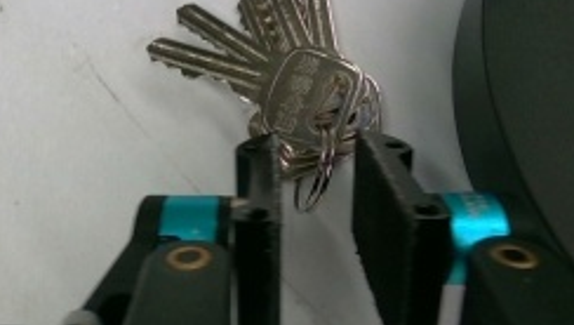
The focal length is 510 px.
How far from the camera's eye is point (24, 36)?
0.448ft

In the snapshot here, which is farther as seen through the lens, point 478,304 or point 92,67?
point 92,67

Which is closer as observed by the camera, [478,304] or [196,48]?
[478,304]

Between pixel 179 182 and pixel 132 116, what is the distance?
0.071 feet

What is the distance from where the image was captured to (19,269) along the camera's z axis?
124 millimetres

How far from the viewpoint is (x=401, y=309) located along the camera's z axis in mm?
75

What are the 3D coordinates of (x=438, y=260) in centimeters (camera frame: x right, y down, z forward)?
(2.1, 1.4, 7.2)

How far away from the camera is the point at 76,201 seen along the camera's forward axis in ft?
0.414

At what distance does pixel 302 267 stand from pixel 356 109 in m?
0.038

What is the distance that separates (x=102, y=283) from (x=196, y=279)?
1.7cm

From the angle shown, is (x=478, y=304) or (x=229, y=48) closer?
(x=478, y=304)

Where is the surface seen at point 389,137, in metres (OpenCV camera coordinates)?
(0.018, -0.004, 0.093)

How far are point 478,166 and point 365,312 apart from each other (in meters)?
0.040

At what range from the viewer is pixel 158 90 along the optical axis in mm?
130

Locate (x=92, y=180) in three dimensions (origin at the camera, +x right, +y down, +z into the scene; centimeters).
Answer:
(-4.9, 0.4, 12.7)

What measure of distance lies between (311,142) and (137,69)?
50 millimetres

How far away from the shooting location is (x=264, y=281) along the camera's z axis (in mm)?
75

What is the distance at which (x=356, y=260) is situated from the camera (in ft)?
0.383

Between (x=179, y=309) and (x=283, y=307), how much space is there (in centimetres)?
6.0

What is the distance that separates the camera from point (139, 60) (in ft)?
0.433

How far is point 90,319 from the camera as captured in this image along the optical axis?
2.54 inches
